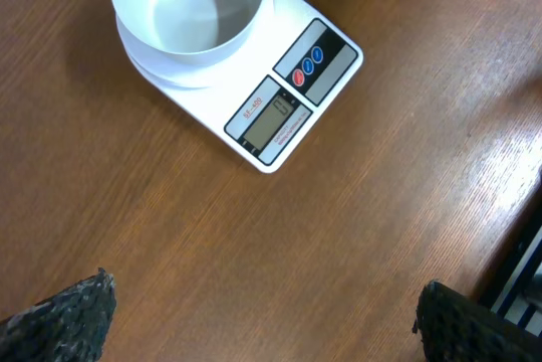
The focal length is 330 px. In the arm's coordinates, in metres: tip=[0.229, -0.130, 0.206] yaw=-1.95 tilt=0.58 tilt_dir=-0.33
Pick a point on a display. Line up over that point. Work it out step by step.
Display: pixel (276, 114)
Spot straight below the gripper: (276, 245)
Error right in the picture ~ -0.002 m
Error up in the picture ~ 0.121 m
Picture right, in the arm's axes = (cos(yaw), sin(yaw)) = (cos(-1.95), sin(-1.95)) = (-0.370, -0.929)
Picture up, in the arm's axes = (-sin(yaw), cos(yaw)) = (0.929, -0.370)
Move = error right * picture right + error up * picture up = -0.002 * (-0.370, -0.929) + 0.121 * (0.929, -0.370) = (0.113, -0.043) m
Goal = tip + move = (0.229, -0.130) + (0.113, -0.043) = (0.342, -0.173) m
Distance to move = sqrt(0.113**2 + (-0.043)**2) = 0.121 m
Lined up before moving (within 0.02 m)? 0.121 >= 0.02, so no
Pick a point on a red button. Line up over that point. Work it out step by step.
Red button: pixel (298, 75)
Spot straight below the gripper: (276, 245)
Error right in the picture ~ 0.019 m
Error up in the picture ~ 0.158 m
Picture right, in the arm's axes = (cos(yaw), sin(yaw)) = (cos(-1.95), sin(-1.95)) = (-0.370, -0.929)
Picture up, in the arm's axes = (-sin(yaw), cos(yaw)) = (0.929, -0.370)
Move = error right * picture right + error up * picture up = 0.019 * (-0.370, -0.929) + 0.158 * (0.929, -0.370) = (0.140, -0.076) m
Goal = tip + move = (0.229, -0.130) + (0.140, -0.076) = (0.369, -0.206) m
Distance to move = sqrt(0.140**2 + (-0.076)**2) = 0.159 m
Lined up before moving (within 0.02 m)? 0.159 >= 0.02, so no
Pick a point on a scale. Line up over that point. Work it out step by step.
Scale: pixel (258, 96)
Spot straight below the gripper: (276, 245)
Error right in the picture ~ -0.018 m
Error up in the picture ~ 0.137 m
Picture right, in the arm's axes = (cos(yaw), sin(yaw)) = (cos(-1.95), sin(-1.95)) = (-0.370, -0.929)
Picture up, in the arm's axes = (-sin(yaw), cos(yaw)) = (0.929, -0.370)
Move = error right * picture right + error up * picture up = -0.018 * (-0.370, -0.929) + 0.137 * (0.929, -0.370) = (0.134, -0.034) m
Goal = tip + move = (0.229, -0.130) + (0.134, -0.034) = (0.363, -0.164) m
Distance to move = sqrt(0.134**2 + (-0.034)**2) = 0.138 m
Lined up before moving (within 0.02 m)? 0.138 >= 0.02, so no
